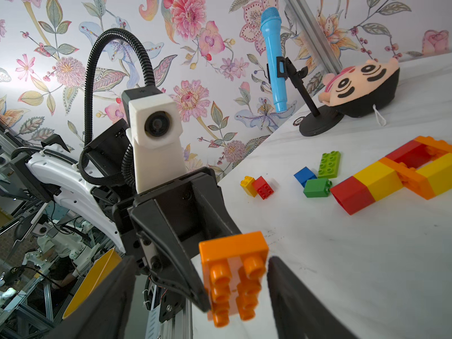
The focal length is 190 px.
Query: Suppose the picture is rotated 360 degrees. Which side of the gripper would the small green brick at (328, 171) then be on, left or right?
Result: Right
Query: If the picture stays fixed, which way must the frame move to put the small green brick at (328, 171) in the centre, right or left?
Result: Right
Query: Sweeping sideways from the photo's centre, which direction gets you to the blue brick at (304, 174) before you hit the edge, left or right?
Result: Right
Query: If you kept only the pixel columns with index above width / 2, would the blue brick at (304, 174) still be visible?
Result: Yes
